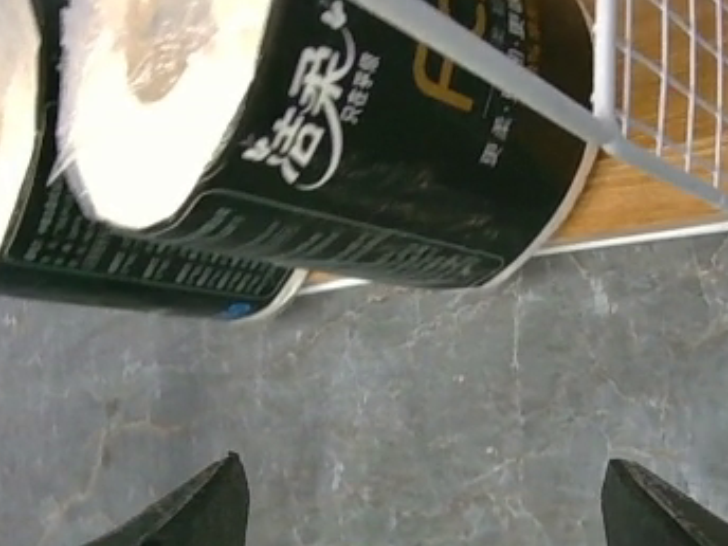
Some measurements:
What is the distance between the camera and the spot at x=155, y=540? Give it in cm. About 10.3 centimetres.
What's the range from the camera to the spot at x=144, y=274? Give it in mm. Close to 273 millimetres.
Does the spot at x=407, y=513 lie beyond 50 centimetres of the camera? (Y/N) N
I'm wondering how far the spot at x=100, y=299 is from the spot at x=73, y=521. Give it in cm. About 22.6 centimetres, straight-line.
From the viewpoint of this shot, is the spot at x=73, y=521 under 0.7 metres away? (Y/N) Y
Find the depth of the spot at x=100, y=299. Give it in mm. Roughly 279 millimetres from the viewpoint.
